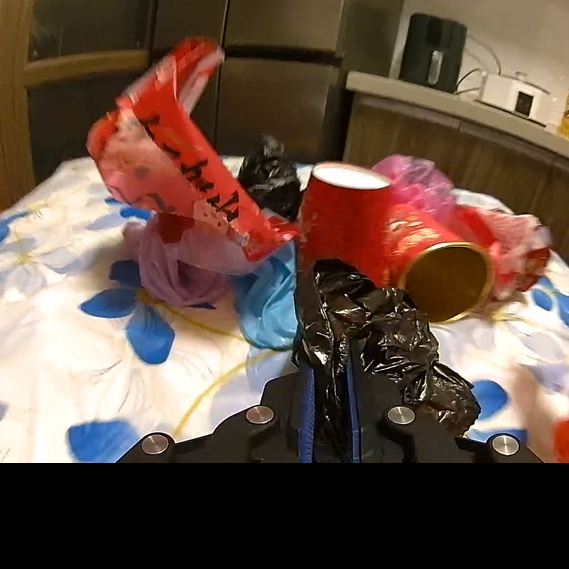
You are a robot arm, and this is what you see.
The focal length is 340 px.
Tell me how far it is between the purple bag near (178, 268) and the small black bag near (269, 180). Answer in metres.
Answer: approx. 0.098 meters
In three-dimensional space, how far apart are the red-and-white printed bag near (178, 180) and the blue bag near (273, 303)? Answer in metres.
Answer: approx. 0.090 meters
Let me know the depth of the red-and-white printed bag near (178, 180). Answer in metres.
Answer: approx. 0.154 meters
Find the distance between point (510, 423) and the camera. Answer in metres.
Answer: approx. 0.143 meters
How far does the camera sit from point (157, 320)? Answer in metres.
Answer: approx. 0.189 meters
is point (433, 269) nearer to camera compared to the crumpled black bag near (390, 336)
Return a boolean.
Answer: false
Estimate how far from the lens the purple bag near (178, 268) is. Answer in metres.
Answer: approx. 0.207 meters
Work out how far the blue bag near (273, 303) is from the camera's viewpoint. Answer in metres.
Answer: approx. 0.196 meters
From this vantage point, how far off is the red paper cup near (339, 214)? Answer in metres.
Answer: approx. 0.195 meters
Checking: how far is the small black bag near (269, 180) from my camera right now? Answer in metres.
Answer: approx. 0.260 meters
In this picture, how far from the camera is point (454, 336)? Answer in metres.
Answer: approx. 0.206 meters
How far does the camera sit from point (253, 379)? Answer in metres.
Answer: approx. 0.163 meters
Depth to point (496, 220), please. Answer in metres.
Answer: approx. 0.220 meters
